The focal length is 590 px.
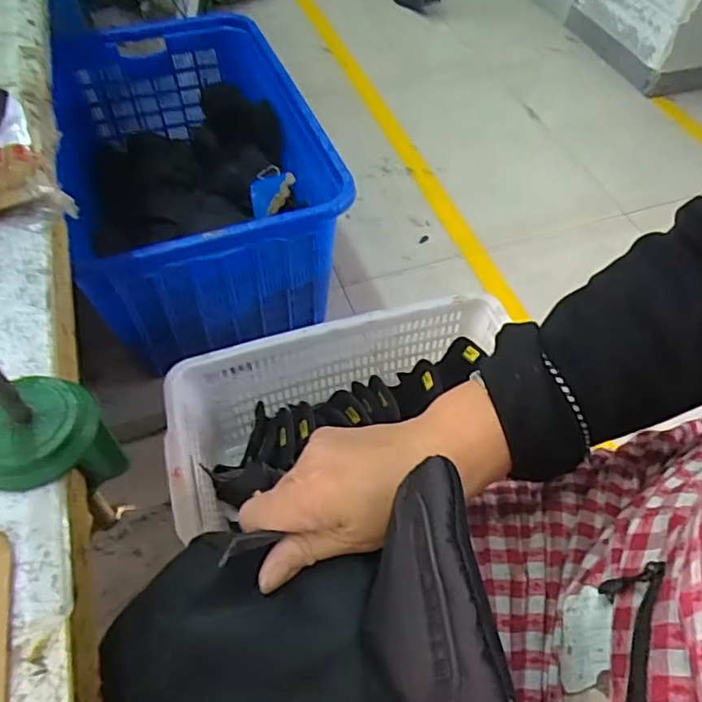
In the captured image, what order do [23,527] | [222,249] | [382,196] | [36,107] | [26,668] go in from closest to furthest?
[26,668] → [23,527] → [36,107] → [222,249] → [382,196]

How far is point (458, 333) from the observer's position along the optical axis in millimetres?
1102

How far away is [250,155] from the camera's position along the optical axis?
136.4cm

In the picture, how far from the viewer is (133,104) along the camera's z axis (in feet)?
4.78

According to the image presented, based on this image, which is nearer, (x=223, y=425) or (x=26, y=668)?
(x=26, y=668)

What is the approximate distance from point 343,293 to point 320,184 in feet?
1.07

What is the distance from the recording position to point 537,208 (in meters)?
1.58

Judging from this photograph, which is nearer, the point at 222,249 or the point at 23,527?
the point at 23,527

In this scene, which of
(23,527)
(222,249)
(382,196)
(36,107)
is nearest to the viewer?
(23,527)

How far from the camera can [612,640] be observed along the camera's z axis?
0.26 m

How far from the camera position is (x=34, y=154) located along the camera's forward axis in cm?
46.3

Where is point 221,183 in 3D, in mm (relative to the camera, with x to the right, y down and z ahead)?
(-310, -404, 1421)

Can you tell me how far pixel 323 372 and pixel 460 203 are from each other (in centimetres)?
73.8

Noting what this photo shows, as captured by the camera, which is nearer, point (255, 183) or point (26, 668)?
point (26, 668)

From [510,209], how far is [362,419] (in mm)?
888

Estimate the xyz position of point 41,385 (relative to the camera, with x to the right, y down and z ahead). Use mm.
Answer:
(-161, 17, 319)

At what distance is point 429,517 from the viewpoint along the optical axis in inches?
8.97

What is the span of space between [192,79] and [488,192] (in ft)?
2.71

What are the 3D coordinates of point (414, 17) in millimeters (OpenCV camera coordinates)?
(253, -1324, 2279)

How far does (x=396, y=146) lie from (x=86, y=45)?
0.81 m

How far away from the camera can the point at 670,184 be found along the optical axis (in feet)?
5.33

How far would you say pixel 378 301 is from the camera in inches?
56.41

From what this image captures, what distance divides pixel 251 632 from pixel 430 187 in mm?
1449
